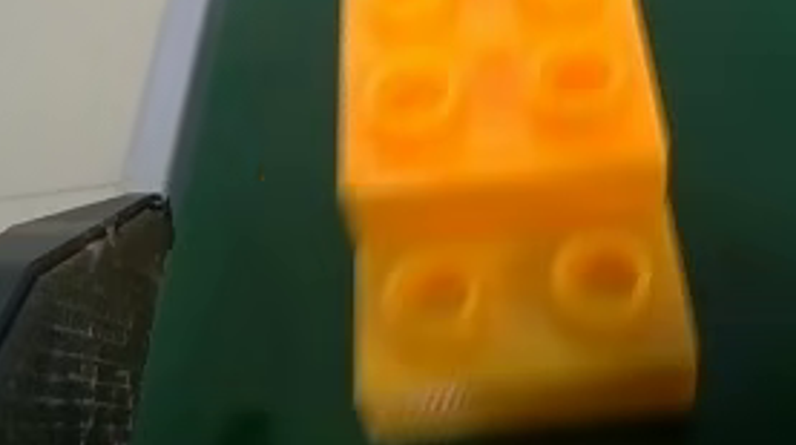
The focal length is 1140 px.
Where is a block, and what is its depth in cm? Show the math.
Location: (495, 64)
Edges: (339, 94), (647, 55)
Size in the image = sqrt((647 - 339)^2 + (94 - 55)^2) = 310 px
Physical size ≈ 2.9 cm
Depth = focal length * physical size / size in the image = 1140 * 2.9 / 310 = 10.7 cm
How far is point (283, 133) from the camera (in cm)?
13.2
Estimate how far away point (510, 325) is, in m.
0.100
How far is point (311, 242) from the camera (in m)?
0.124
